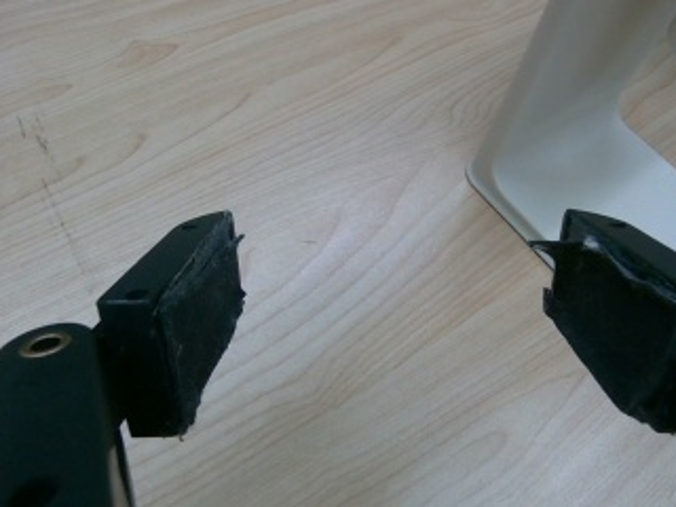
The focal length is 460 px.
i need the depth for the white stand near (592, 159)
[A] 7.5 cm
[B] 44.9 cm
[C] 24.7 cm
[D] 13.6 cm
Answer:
[C] 24.7 cm
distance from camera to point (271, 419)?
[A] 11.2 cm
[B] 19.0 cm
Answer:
[B] 19.0 cm
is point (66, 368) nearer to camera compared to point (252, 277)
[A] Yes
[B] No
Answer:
[A] Yes
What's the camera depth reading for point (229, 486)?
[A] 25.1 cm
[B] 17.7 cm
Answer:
[B] 17.7 cm
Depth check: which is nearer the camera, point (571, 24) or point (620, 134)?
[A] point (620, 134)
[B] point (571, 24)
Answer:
[B] point (571, 24)
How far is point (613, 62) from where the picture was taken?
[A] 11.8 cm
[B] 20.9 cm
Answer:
[B] 20.9 cm
